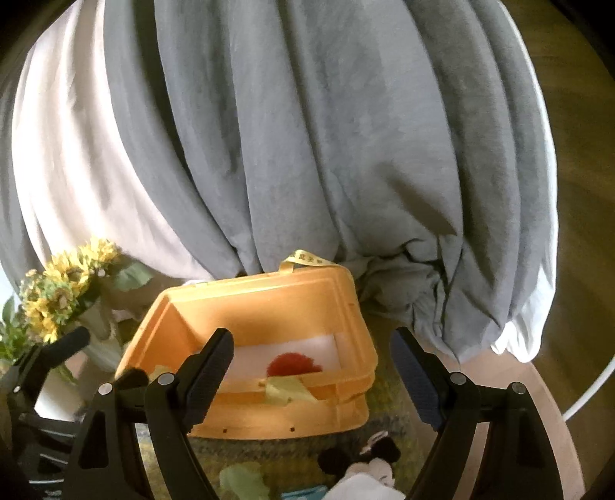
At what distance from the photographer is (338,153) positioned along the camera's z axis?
327 mm

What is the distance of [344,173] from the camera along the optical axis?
0.341 m

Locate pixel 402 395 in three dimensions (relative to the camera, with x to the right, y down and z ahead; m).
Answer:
(0.132, 0.187, 0.284)

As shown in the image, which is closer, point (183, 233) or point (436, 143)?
point (436, 143)

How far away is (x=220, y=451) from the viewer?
0.229 meters

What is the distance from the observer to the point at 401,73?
0.189 m

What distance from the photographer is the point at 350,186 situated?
349 millimetres

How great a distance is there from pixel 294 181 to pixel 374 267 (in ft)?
0.737

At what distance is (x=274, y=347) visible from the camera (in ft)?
1.267

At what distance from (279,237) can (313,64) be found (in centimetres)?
28.8

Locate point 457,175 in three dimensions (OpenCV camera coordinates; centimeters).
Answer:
(18.2, -11.0, 23.7)

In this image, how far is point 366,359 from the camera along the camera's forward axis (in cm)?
19.5

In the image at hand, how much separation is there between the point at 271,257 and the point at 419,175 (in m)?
0.262

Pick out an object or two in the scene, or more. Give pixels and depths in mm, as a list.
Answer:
- black-and-white plush toy [364,462]: 182 mm

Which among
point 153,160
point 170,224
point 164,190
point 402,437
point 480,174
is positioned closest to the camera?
point 480,174

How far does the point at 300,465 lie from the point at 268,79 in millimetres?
480

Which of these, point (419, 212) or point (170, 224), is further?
point (170, 224)

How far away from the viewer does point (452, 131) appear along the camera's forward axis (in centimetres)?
21.7
